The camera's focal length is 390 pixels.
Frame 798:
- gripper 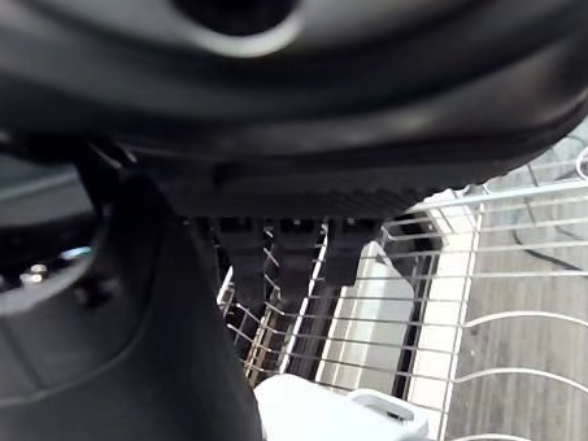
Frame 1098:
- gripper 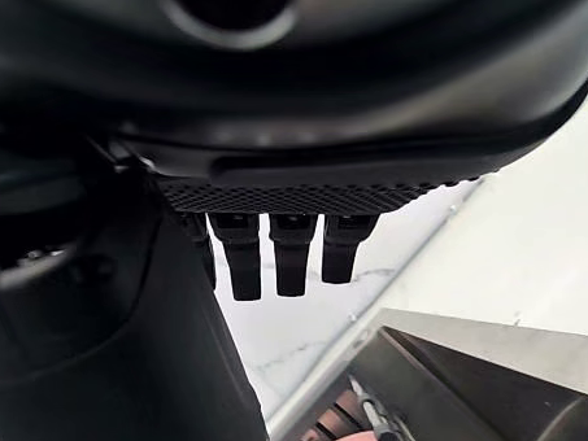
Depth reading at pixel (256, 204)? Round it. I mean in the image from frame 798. roughly 3 in
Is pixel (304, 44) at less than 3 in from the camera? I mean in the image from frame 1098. yes
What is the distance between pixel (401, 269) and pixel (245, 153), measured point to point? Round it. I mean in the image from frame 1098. roughly 21 in
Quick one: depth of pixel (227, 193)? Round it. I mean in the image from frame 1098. roughly 3 in
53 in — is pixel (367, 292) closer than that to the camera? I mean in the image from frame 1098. yes
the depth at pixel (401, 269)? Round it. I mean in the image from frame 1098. roughly 22 in
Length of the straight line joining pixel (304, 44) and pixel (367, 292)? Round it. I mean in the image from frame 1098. roughly 21 in
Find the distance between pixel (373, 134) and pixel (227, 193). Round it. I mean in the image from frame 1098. roughly 1 in
